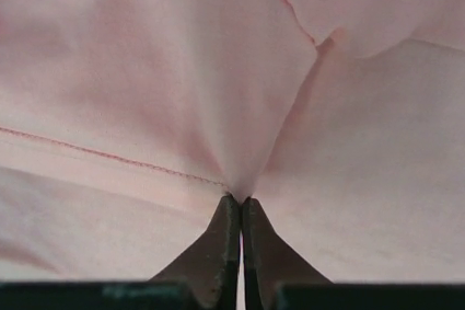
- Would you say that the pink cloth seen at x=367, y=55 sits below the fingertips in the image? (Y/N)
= N.
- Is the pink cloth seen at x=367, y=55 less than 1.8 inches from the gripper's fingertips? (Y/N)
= N.
